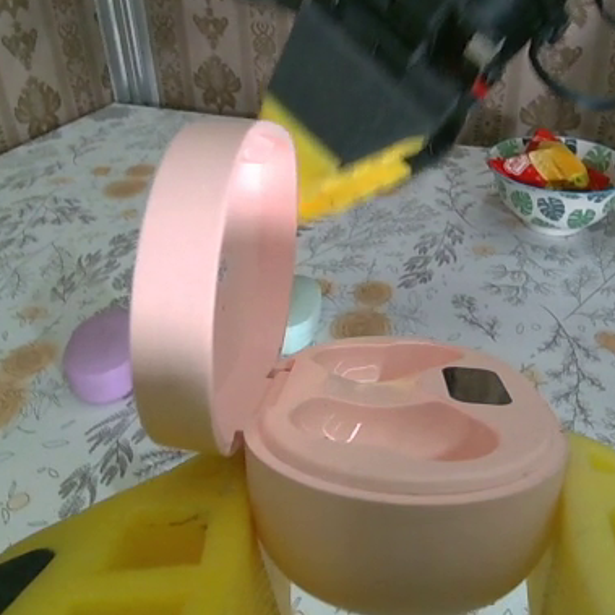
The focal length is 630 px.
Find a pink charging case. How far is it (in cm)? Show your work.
Position in the image: (404, 460)
Opposite edges: (146, 213), (513, 587)
Span in pixels = sqrt((513 - 146)**2 + (587 - 213)**2) = 524 px
Real span ~ 5.5 cm
Distance from the camera = focal length * real span / span in pixels = 630 * 5.5 / 524 = 6.6 cm
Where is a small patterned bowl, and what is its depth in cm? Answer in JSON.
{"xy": [557, 213], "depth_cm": 49.4}
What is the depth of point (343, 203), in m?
0.294
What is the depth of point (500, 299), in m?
0.449
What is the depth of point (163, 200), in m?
0.061
